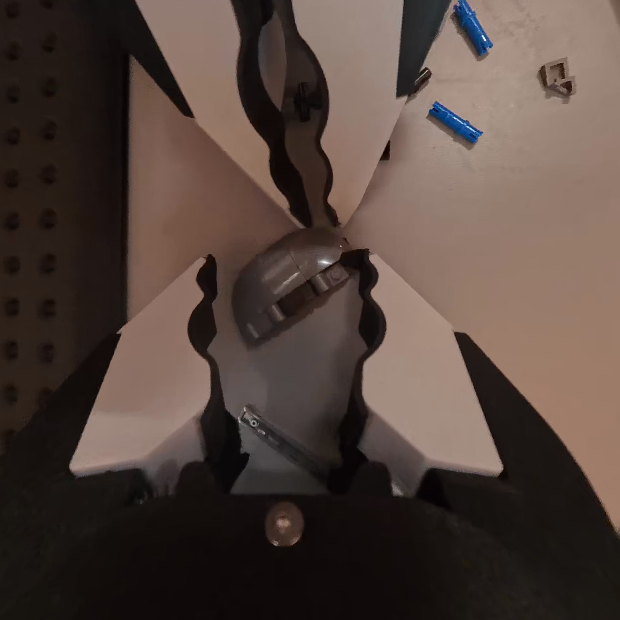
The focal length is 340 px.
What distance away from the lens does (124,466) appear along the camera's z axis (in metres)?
0.06

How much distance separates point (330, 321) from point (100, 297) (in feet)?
0.38

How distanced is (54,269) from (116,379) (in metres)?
0.12

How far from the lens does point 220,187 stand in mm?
164

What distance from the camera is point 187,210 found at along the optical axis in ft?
0.55

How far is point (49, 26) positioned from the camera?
150mm

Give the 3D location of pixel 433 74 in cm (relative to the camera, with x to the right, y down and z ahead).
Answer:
(5.3, -10.3, 14.6)

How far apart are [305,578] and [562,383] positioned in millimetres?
142

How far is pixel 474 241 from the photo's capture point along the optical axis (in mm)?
148

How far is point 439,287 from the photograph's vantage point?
0.496 feet

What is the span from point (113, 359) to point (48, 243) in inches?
4.74

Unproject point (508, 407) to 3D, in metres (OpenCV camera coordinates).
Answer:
(0.041, 0.020, 0.076)

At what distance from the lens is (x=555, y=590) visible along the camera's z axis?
5.1 centimetres

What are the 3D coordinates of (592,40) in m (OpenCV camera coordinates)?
(0.112, -0.108, 0.137)

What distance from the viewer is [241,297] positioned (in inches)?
6.06

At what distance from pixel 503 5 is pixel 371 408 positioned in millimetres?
177

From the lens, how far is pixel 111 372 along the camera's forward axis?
76 millimetres
